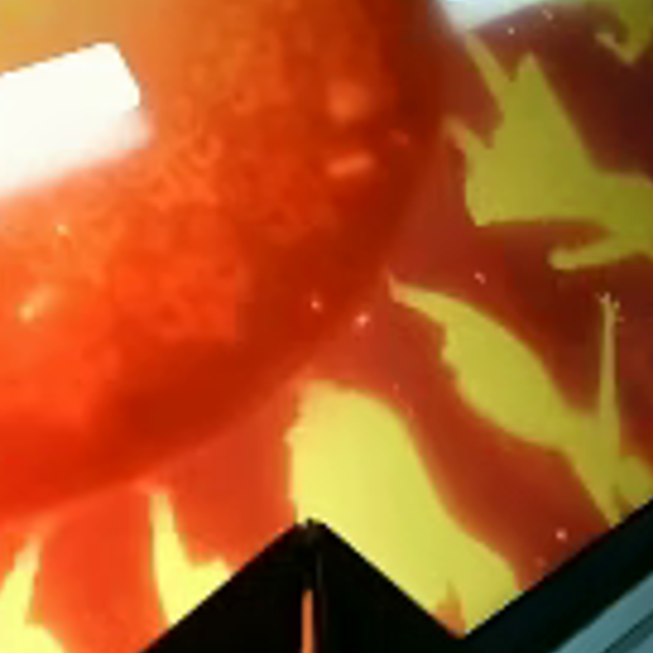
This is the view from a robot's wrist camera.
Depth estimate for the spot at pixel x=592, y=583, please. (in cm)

About 56.4 centimetres

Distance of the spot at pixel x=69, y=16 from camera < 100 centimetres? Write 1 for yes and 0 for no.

1

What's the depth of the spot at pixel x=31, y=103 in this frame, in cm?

About 47.7 centimetres

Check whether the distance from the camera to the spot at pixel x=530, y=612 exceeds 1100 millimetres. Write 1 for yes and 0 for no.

0

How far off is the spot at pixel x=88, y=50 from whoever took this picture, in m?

About 0.495 metres

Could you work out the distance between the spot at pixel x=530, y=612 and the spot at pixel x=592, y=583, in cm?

About 4.1 centimetres

